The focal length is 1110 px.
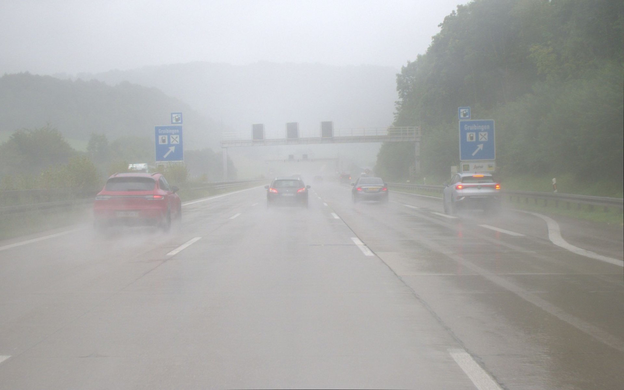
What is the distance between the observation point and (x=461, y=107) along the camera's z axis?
253ft

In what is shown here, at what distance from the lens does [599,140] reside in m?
48.3

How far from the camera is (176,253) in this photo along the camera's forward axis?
7750 cm

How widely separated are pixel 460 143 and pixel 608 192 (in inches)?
1089

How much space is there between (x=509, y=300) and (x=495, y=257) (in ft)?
10.2

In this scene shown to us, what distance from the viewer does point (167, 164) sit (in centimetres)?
7748

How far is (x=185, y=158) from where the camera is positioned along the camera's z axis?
77.5 m

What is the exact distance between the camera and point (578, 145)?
5422cm

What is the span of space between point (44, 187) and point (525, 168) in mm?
48449

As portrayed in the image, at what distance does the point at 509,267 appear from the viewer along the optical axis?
76911 mm

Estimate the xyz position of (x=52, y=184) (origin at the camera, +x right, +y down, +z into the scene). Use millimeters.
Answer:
(-7919, -211, 34308)

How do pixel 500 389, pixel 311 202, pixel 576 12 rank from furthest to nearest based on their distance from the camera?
pixel 576 12 > pixel 311 202 > pixel 500 389

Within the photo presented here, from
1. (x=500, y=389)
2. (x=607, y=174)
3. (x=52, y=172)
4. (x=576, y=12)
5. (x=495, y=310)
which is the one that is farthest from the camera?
(x=495, y=310)

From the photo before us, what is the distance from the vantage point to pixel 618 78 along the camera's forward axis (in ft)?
156

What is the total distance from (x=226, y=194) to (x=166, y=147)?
5.27 meters

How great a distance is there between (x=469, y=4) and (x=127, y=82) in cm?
2409

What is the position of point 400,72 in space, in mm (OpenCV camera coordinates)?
(6286, -8102, 76980)

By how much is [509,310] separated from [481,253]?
436cm

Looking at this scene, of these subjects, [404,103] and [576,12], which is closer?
[576,12]

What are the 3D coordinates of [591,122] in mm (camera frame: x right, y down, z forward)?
(11967, -2896, 47333)

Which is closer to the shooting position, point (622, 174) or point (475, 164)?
point (622, 174)

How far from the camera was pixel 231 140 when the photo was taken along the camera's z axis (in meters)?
77.9
